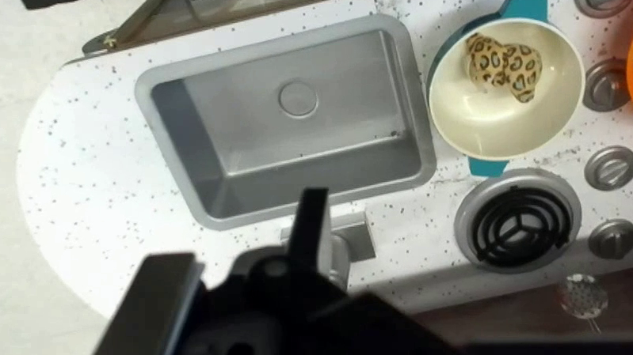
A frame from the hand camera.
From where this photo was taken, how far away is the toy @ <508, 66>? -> 16.9 in
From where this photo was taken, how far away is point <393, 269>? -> 25.0 in
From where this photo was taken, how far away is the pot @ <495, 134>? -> 18.1 in
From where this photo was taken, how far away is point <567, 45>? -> 15.8 in
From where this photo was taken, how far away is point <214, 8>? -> 22.2 in
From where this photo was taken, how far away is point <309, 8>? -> 19.3 in
